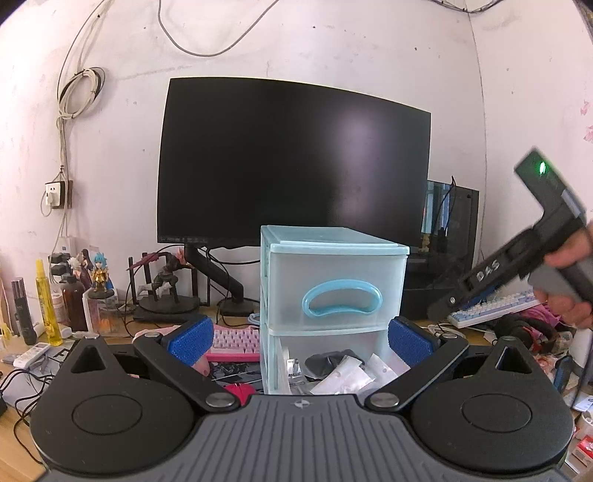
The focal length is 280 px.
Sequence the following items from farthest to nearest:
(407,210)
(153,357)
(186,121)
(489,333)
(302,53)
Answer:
(302,53), (489,333), (407,210), (186,121), (153,357)

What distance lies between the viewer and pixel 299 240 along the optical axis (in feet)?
0.961

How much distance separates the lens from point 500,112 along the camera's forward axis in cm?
79.5

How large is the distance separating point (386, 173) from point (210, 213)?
36.5 centimetres

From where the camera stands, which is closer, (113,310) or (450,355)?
(450,355)

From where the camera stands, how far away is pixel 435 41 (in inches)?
31.09

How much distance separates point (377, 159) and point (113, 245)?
0.804 m

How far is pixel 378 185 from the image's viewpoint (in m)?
0.549

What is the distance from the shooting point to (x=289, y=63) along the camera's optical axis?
73.1 centimetres

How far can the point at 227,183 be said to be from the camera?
19.48 inches

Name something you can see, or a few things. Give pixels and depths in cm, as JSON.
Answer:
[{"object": "blue loop handle", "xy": [342, 302], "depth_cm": 29.7}, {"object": "dark monitor", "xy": [293, 163], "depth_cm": 50.8}]

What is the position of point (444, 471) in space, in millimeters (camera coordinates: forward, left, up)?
(34, -26, -41)

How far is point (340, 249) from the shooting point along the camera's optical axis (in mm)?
278

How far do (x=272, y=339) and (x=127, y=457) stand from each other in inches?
10.44

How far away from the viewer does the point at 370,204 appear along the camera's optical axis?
555 mm

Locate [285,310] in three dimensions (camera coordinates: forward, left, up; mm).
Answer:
(284, 19, -59)

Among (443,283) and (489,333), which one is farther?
(443,283)

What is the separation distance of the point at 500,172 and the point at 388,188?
2.276 ft
